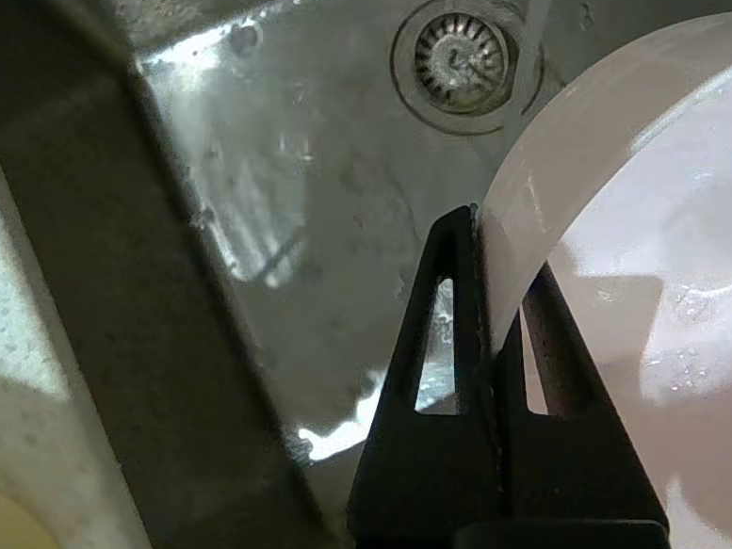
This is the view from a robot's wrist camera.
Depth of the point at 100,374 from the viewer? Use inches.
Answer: Approximately 9.8 inches.
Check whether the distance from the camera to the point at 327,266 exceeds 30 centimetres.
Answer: yes
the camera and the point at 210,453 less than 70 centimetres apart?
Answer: yes
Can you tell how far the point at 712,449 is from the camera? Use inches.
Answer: The depth is 6.4 inches.
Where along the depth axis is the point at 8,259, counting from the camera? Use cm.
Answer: Around 23.0 centimetres.
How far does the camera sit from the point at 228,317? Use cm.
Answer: Approximately 45.3 centimetres.
